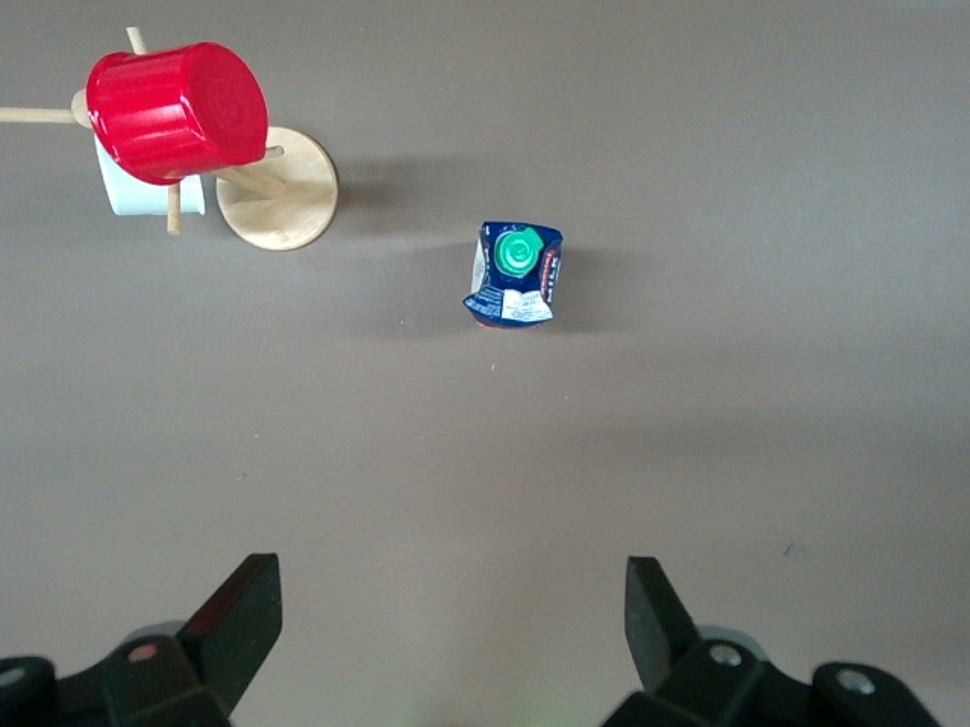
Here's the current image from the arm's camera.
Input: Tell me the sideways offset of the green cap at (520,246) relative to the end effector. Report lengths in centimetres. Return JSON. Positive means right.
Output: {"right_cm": 3.2}
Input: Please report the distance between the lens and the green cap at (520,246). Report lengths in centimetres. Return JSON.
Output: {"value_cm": 42.9}
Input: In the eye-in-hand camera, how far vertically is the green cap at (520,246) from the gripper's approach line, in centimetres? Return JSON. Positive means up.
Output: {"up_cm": 12.9}
